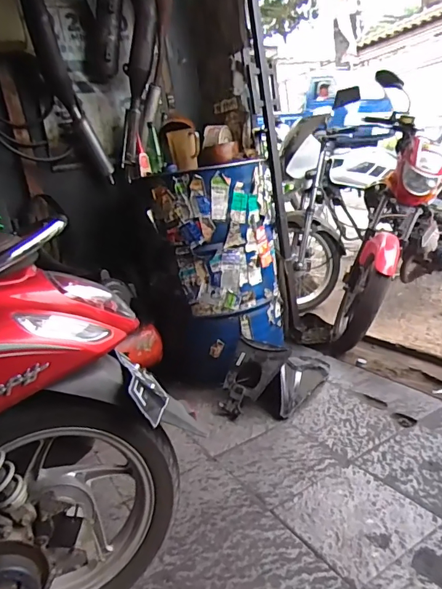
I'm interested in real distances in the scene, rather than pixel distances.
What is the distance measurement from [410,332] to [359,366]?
1.346 feet

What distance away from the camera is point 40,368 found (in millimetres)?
660

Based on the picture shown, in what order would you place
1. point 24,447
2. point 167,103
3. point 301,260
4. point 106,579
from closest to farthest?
point 24,447 < point 106,579 < point 167,103 < point 301,260

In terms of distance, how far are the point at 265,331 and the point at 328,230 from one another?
975 millimetres

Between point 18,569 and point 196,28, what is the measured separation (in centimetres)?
206.4

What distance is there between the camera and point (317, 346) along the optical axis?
213.2 cm

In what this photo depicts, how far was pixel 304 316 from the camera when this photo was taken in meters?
2.419

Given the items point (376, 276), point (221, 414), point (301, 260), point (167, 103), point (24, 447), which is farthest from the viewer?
point (301, 260)

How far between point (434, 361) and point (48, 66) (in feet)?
6.266

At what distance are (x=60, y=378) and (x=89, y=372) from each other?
0.251 feet

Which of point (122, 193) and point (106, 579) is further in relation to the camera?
point (122, 193)

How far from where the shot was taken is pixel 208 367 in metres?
1.828

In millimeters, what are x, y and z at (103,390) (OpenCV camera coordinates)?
(-207, 169, 789)

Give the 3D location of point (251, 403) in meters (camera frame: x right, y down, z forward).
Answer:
(0.108, 0.385, 1.588)

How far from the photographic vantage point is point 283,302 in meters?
2.053

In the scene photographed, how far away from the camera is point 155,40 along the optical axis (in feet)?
6.093

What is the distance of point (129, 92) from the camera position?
1.895 m

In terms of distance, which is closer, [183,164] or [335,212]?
[183,164]

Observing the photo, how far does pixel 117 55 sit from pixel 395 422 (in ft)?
5.758

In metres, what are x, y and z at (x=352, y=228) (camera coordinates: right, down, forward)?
(0.806, -0.406, 2.745)

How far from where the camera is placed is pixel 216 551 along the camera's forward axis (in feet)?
3.483

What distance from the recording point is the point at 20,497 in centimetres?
72.7

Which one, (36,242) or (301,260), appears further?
(301,260)
